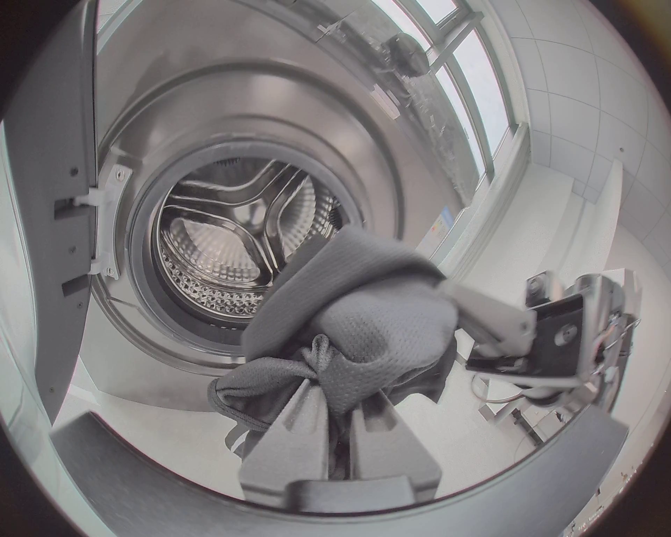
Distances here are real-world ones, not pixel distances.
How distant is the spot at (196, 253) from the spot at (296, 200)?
Roughly 30.9 centimetres in a straight line.
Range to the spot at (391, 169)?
Its depth is about 21.4 centimetres.
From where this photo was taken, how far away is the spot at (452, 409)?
Approximately 92.1 centimetres.
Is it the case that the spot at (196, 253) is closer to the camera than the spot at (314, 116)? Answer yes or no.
No.
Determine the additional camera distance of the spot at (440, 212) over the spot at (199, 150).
The gap is 17.0 centimetres.
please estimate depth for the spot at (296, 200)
It's roughly 47.8 centimetres from the lens.
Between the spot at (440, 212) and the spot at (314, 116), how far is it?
approx 26.0 centimetres
